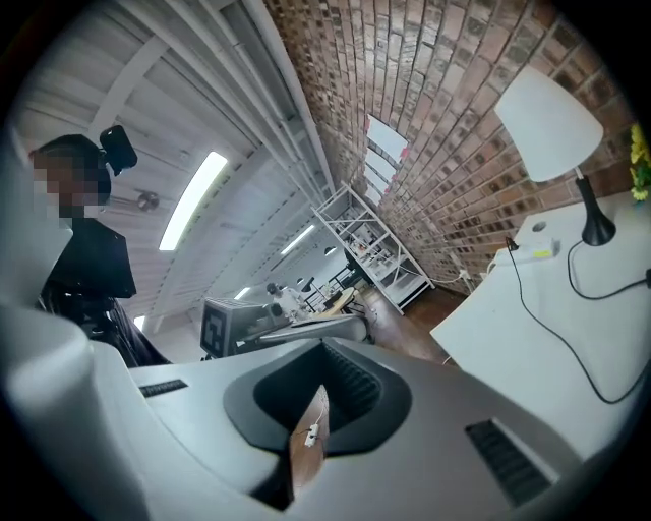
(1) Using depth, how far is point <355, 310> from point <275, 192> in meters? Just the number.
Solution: 2.92
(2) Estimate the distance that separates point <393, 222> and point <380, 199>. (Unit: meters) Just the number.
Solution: 0.32
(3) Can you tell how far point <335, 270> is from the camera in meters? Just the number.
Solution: 4.06
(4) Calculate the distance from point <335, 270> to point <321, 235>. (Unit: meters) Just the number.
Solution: 1.02
